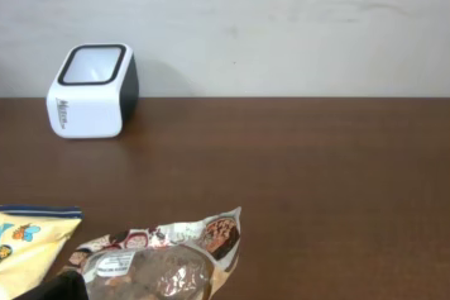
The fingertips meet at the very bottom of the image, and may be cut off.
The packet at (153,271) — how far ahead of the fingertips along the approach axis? 15.0 centimeters
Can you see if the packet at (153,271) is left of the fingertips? yes
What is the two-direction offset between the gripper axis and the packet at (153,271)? 9.1 centimeters left and 12.8 centimeters down
